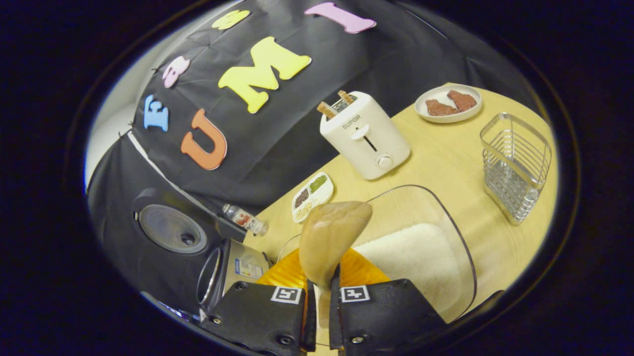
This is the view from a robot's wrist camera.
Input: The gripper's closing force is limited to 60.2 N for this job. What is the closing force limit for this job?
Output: 60.2 N
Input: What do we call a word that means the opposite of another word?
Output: A word with the opposite meaning is called an antonym.
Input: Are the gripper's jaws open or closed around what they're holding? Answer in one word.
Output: Closed
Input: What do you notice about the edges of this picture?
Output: Dark and curved, like a fisheye view
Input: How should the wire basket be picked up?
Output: Grip it firmly by the rim
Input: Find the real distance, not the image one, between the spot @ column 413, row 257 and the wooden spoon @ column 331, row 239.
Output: 15.2 centimeters
